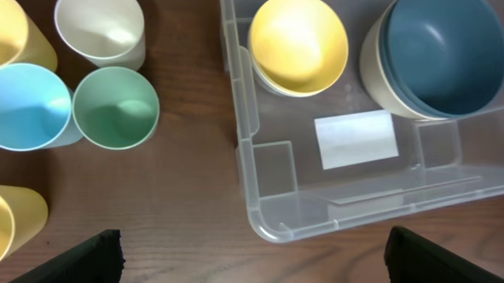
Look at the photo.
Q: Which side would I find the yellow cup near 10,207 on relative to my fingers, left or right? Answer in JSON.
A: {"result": "left"}
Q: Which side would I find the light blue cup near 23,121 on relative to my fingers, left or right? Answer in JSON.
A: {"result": "left"}
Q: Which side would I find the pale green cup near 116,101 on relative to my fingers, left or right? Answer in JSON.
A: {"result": "left"}
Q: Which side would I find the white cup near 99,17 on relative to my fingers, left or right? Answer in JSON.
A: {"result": "left"}
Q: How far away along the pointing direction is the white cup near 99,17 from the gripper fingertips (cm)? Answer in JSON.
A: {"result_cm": 24.7}
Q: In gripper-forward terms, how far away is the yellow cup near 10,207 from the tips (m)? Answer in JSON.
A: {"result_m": 0.114}
